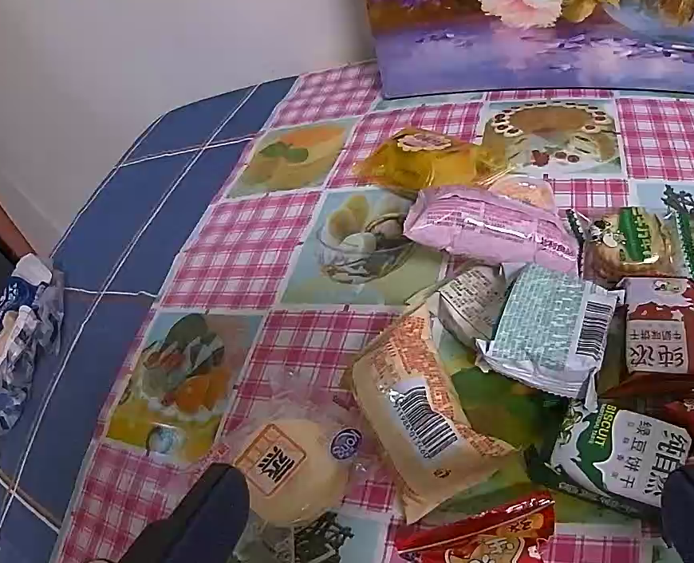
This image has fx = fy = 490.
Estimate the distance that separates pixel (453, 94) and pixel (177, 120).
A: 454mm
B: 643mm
A

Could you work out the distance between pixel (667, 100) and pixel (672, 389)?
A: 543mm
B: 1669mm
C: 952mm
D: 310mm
D

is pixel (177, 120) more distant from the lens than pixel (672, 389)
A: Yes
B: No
A

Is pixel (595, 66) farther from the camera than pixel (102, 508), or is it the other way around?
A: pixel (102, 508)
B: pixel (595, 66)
B

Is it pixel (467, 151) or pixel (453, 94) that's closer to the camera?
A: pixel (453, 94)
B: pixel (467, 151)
B

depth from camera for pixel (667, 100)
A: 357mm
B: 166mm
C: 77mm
A

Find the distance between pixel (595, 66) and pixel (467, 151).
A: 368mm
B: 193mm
B

